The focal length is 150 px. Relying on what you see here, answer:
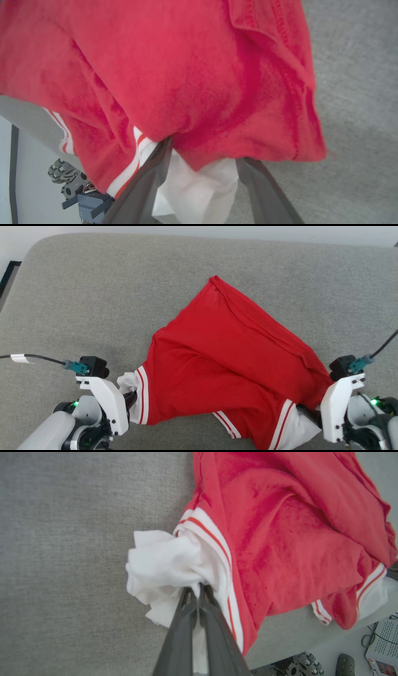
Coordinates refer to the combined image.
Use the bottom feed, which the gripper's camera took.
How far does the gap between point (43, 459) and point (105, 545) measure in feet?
0.216

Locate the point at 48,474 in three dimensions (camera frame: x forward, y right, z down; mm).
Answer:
(91, -95, -54)

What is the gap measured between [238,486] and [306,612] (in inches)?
6.95

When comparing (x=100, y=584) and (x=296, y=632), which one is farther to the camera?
(x=296, y=632)

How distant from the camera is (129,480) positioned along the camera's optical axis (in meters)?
0.105

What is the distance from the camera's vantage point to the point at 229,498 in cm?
12.1

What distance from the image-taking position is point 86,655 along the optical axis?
0.349 ft

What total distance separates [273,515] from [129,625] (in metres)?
0.153

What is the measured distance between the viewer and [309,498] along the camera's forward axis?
15.5 centimetres

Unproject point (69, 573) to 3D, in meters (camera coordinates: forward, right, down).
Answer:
(0.097, -0.084, 0.009)

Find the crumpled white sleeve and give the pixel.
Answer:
(164, 558)

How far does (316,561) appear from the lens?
158 millimetres

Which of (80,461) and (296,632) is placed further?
(296,632)

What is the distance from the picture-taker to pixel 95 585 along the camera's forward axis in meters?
0.103

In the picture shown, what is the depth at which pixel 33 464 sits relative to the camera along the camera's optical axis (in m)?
0.088

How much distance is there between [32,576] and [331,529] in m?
0.276

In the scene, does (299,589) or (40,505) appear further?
(299,589)

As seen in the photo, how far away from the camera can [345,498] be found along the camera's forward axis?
0.161 metres
